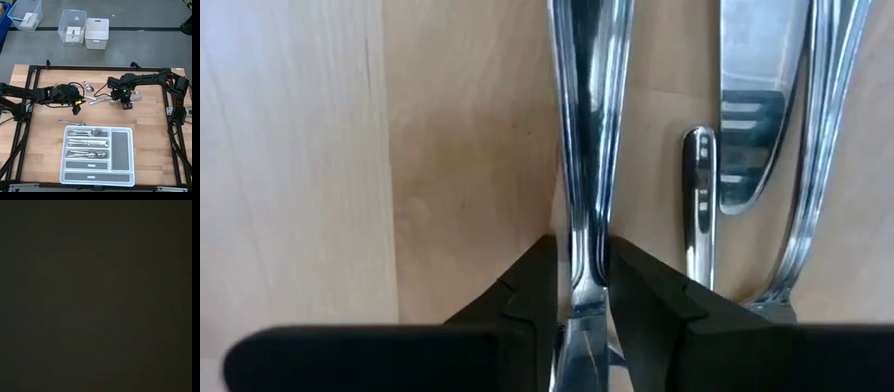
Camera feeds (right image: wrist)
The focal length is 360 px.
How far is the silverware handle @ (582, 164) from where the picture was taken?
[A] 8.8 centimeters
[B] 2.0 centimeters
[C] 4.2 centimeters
[A] 8.8 centimeters
